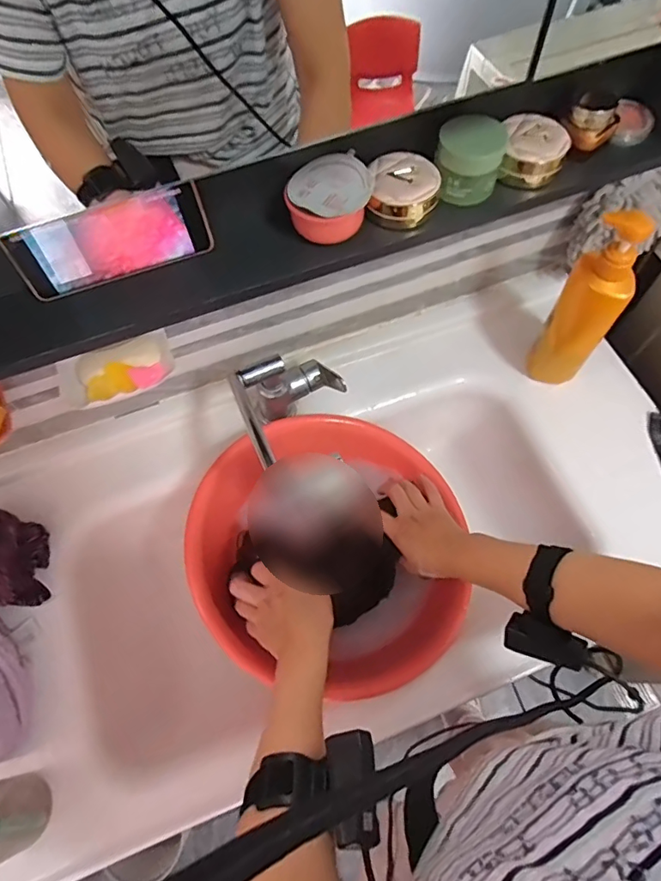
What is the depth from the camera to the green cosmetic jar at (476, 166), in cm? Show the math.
Opposite edges: (470, 114), (470, 206)
Physical size parallel to the image plane ≈ 8.8 cm
Apparent size = 206 − 114 = 92 px
Focal length ≈ 500 px
Distance from the camera = focal length × physical size ÷ apparent size = 500 × 8.8 ÷ 92 = 47.8 cm
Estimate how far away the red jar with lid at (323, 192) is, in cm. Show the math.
Opposite edges: (328, 154), (328, 245)
Physical size parallel to the image plane ≈ 8.5 cm
Apparent size = 245 − 154 = 91 px
Distance from the camera = focal length × physical size ÷ apparent size = 500 × 8.5 ÷ 91 = 46.7 cm
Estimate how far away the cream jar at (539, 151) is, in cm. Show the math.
Opposite edges: (534, 113), (534, 189)
Physical size parallel to the image plane ≈ 7.7 cm
Apparent size = 189 − 113 = 76 px
Distance from the camera = focal length × physical size ÷ apparent size = 500 × 7.7 ÷ 76 = 50.7 cm
